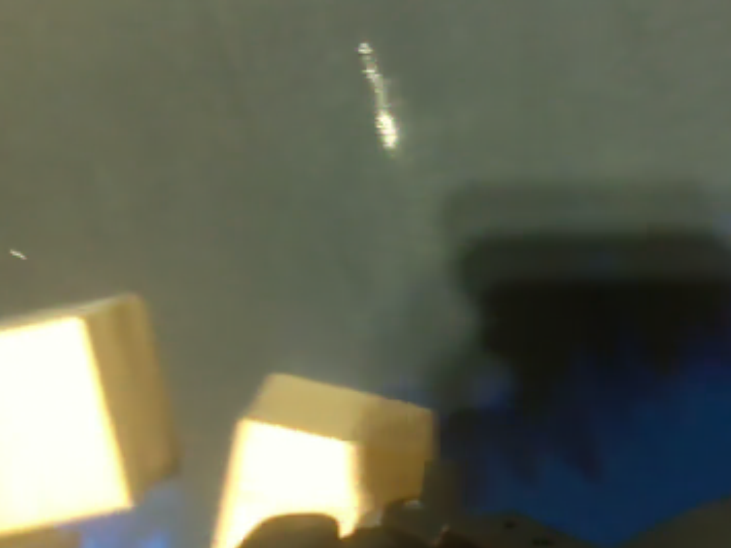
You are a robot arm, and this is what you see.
[INFO] d(the surface at (443, 380), the surface at (153, 176)): 5.1 inches.
[INFO] the surface at (11, 378) range from camera: 11.7 inches.
[INFO] lens-to-surface at (258, 209) distance: 13.7 inches.
[INFO] the surface at (153, 176) depth from viewpoint: 13.8 inches.
[INFO] distance from camera to the surface at (443, 380): 13.8 inches.
[INFO] measured depth of the surface at (505, 318): 13.6 inches.
[INFO] distance between the surface at (649, 367) and the surface at (258, 209): 6.2 inches.
